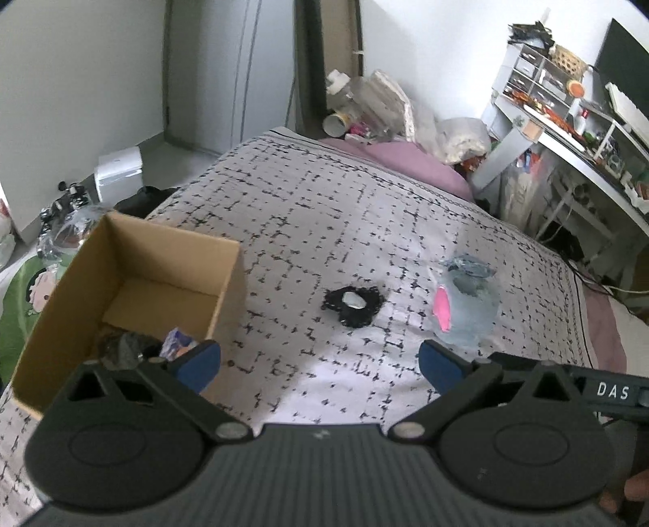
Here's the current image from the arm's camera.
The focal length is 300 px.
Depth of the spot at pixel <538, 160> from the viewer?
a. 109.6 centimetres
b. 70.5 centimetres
b
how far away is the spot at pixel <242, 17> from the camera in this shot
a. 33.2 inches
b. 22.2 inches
a
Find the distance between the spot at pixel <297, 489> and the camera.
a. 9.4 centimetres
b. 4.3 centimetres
b
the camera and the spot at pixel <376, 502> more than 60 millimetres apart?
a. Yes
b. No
b
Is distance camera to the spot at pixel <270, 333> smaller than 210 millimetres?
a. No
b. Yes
a
